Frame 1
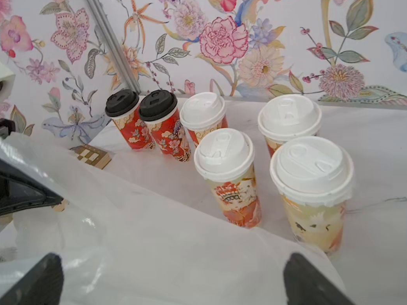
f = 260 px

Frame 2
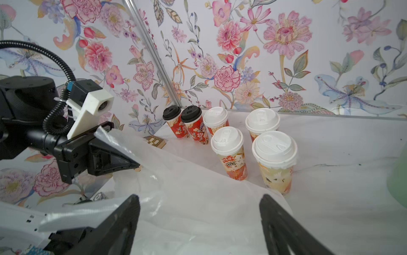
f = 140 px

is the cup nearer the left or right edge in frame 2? right
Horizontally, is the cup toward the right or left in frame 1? right
